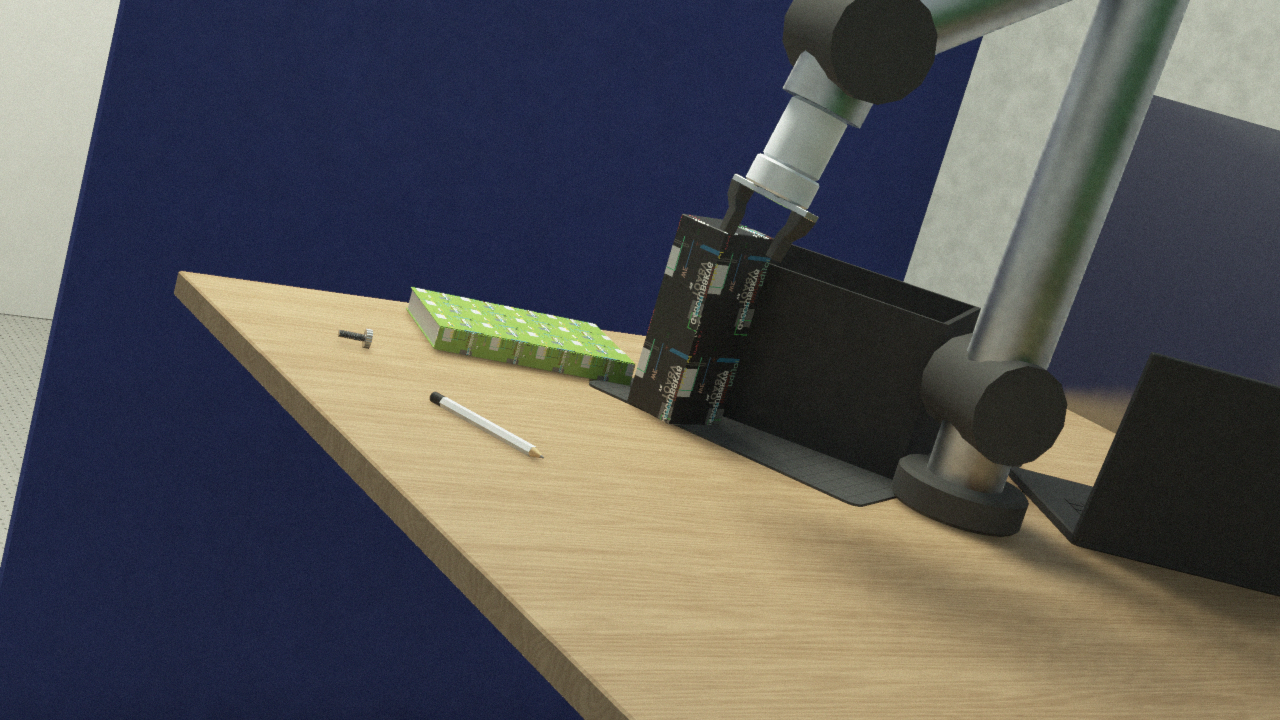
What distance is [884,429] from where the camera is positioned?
69.29 inches

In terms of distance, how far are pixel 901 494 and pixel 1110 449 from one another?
0.211m

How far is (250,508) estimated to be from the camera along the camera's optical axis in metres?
2.301

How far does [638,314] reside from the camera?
252.2cm

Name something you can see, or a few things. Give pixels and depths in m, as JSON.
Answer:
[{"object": "pencil", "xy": [485, 425], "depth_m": 1.525}, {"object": "laptop", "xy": [1182, 479], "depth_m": 1.701}]

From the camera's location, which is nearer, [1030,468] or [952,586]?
[952,586]

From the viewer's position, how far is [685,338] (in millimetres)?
1711

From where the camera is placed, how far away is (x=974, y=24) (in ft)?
5.003

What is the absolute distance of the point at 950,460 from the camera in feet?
5.487

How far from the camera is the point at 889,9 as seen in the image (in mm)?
1476

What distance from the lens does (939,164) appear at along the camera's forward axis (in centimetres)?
272.5

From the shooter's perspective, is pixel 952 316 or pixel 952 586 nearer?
pixel 952 586

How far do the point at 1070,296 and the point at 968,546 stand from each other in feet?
0.847

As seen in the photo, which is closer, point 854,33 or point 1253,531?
point 854,33

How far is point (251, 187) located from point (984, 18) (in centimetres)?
101.2

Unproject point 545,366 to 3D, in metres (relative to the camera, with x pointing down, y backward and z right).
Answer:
(0.007, -1.795, -0.099)

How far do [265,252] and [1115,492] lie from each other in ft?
3.604

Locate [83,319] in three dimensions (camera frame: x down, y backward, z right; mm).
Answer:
(-49, -2096, -679)
